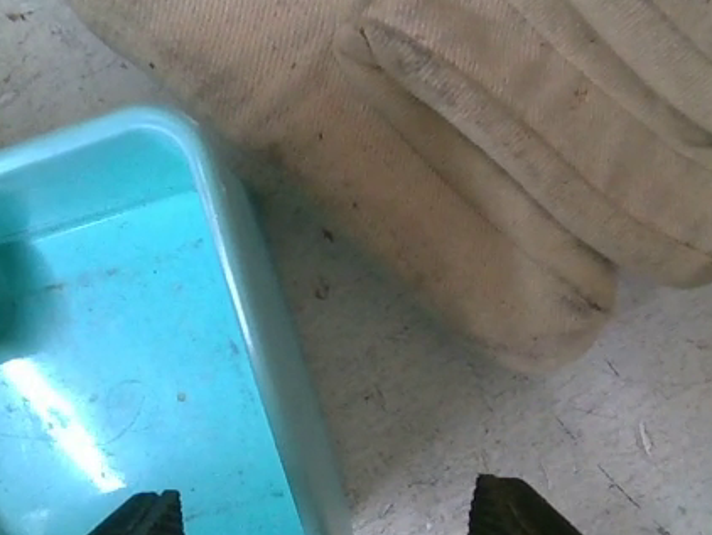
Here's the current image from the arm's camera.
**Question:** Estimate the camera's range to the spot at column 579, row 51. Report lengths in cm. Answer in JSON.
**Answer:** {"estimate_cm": 13.2}

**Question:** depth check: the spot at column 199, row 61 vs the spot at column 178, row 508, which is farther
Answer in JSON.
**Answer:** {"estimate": "spot at column 199, row 61"}

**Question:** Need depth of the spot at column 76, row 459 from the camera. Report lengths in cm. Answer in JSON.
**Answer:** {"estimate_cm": 15.8}

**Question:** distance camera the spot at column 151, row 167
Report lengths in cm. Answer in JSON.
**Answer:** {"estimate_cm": 10.7}

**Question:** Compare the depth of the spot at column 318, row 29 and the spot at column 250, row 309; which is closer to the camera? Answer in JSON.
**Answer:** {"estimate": "spot at column 250, row 309"}

